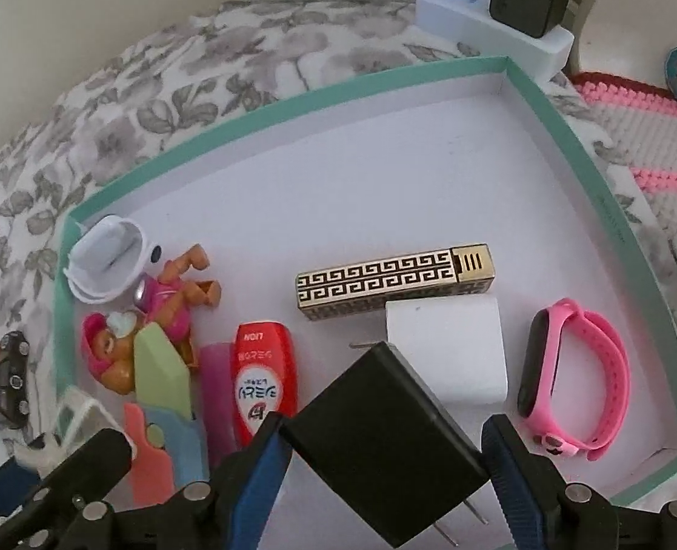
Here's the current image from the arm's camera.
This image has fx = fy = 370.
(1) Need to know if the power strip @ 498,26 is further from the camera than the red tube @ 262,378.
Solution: yep
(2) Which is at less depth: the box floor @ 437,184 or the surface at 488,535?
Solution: the surface at 488,535
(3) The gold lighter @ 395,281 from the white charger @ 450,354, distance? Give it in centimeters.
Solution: 3.6 centimeters
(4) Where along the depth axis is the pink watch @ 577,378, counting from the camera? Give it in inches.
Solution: 5.2 inches
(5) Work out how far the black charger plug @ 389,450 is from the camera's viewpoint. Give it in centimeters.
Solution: 9.1 centimeters
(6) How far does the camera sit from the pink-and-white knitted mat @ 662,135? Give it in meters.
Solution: 0.188 meters
